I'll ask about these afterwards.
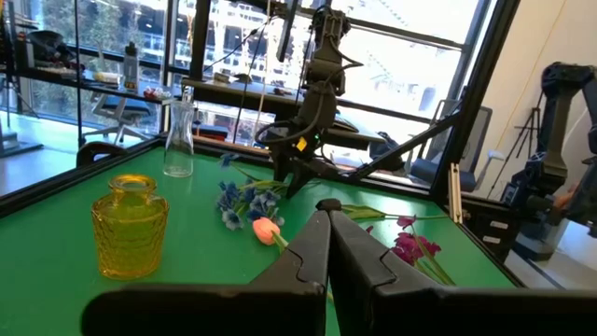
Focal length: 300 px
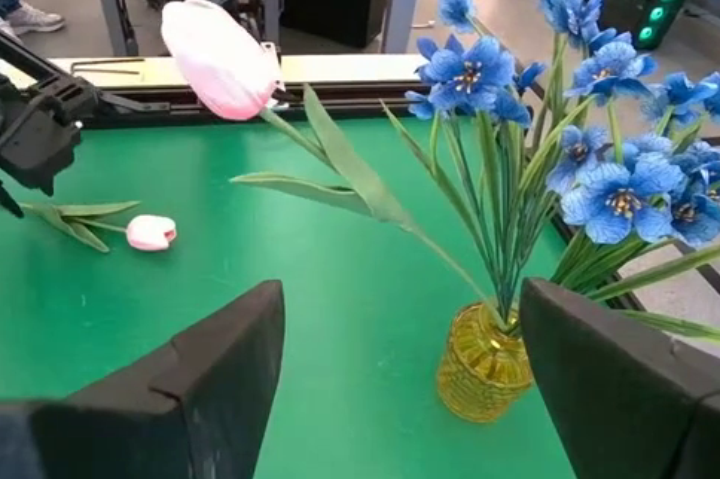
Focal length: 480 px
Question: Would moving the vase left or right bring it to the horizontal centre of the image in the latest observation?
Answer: Left.

